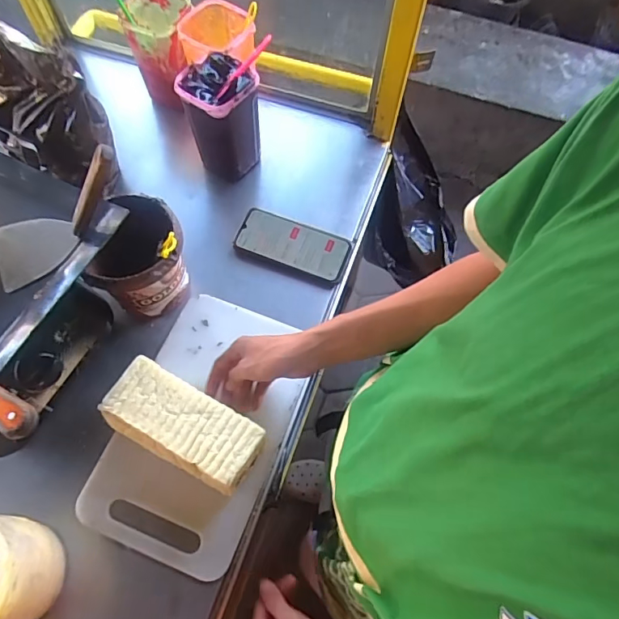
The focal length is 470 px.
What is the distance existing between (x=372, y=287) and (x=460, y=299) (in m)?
1.039

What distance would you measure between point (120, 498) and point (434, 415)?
0.421 m

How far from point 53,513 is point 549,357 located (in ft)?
1.889

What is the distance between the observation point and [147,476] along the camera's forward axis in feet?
1.848

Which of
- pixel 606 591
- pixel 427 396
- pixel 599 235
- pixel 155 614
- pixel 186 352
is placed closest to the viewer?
pixel 606 591

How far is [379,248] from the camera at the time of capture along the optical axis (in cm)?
96.9

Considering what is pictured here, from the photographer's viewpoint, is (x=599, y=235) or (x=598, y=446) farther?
(x=599, y=235)

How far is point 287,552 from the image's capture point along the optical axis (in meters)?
1.236

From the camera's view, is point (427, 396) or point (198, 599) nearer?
point (427, 396)

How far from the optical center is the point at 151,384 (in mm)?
536

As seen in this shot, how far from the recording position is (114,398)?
528 millimetres

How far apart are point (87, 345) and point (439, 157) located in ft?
4.428

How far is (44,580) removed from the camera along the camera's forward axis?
1.524 ft

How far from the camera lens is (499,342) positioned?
0.263 meters

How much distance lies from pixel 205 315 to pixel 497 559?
0.499 meters

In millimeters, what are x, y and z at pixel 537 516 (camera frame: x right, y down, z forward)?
(102, 93, 212)

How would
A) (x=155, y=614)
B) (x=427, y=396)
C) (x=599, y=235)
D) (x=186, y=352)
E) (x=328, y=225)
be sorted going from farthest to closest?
(x=328, y=225) → (x=186, y=352) → (x=155, y=614) → (x=427, y=396) → (x=599, y=235)

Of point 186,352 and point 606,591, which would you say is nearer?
point 606,591

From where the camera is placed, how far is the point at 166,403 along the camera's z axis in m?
0.528

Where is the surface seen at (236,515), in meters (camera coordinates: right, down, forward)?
(-0.089, 0.249, 0.561)

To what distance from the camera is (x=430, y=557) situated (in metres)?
0.288

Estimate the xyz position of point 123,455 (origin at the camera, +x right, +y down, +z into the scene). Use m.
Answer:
(-0.229, 0.179, 0.567)

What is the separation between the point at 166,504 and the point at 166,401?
132 millimetres
